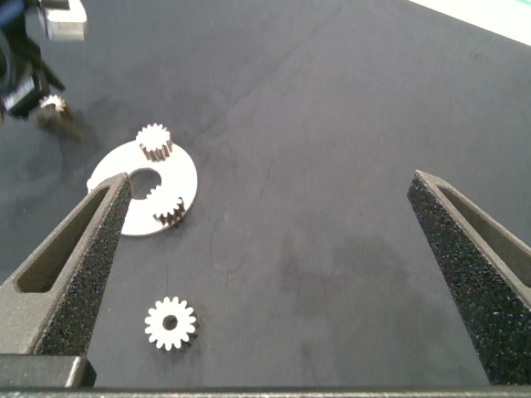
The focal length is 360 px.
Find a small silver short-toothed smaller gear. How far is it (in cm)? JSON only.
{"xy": [155, 142], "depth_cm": 45.5}
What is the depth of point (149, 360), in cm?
36.3
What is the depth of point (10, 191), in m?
0.47
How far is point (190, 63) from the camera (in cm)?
56.8
